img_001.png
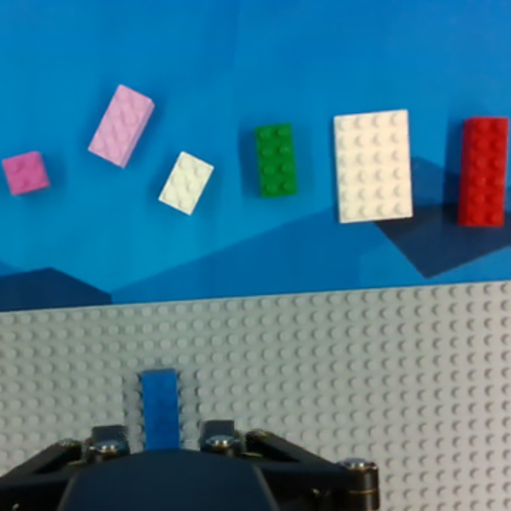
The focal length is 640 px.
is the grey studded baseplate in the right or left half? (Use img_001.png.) Right
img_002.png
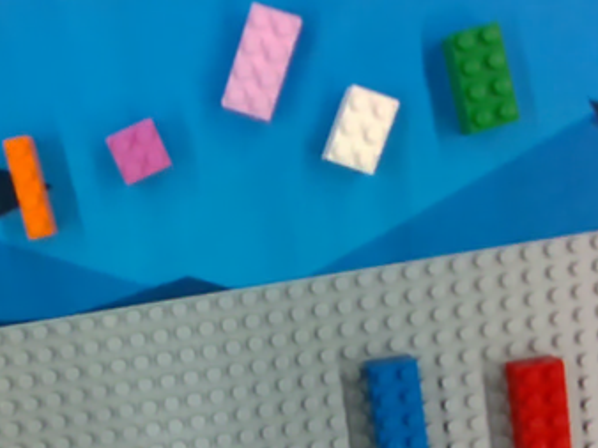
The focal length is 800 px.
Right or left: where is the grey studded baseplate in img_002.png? Left
